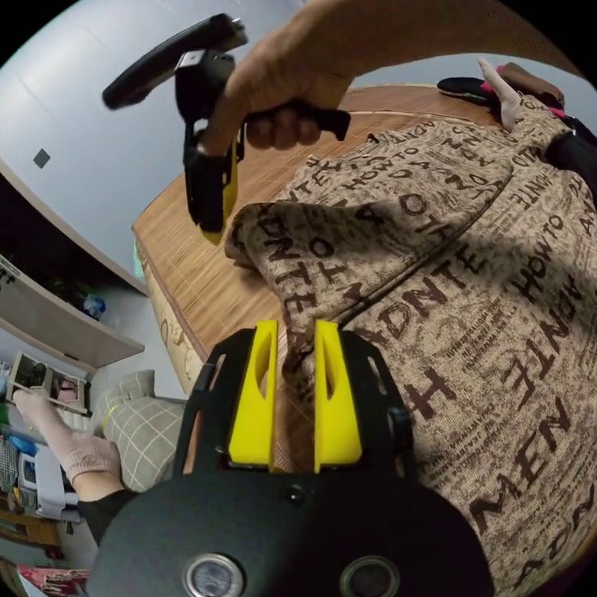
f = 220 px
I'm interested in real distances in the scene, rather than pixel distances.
The estimated distance from the spot at column 140, row 345 to the spot at column 133, row 354 is 14 centimetres.
The actual distance between the spot at column 433, row 217 and the spot at column 256, row 306 is close to 28 centimetres.
The spot at column 140, row 345 and the spot at column 256, row 306 differ in depth, and the closer of them is the spot at column 256, row 306.
